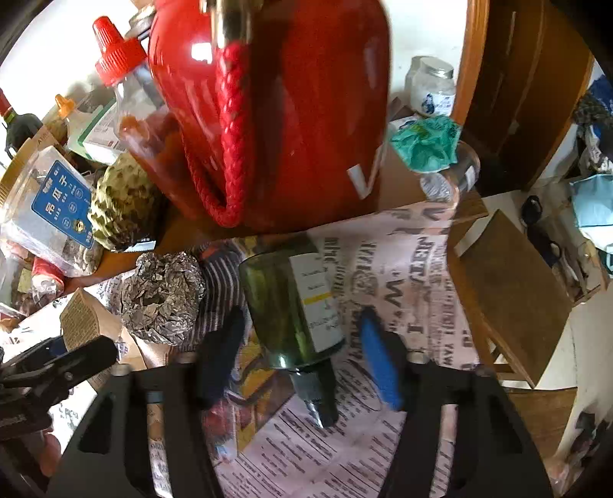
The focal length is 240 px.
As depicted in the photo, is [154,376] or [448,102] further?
[448,102]

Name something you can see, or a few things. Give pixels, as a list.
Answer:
- small green glass bottle (295,303)
- red jug (276,107)
- wooden stool (509,291)

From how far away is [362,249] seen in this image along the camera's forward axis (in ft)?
0.462

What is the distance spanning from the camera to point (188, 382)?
0.065 meters

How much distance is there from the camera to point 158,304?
11.9 centimetres

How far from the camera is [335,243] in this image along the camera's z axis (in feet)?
0.473

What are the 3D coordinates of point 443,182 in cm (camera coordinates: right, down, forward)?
(23.8, -11.8, 32.7)

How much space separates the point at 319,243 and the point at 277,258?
0.130 ft

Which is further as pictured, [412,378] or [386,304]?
[386,304]

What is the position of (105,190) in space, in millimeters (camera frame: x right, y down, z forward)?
(-178, -58, 154)

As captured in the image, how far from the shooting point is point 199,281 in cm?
13.9

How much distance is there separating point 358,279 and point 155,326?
125mm

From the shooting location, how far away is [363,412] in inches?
4.16

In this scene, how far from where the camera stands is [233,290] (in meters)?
0.143

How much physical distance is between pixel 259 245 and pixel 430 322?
0.113 metres

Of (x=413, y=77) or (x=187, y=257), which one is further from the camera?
(x=413, y=77)

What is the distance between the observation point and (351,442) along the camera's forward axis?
0.323 feet

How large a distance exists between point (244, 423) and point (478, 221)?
0.528 m
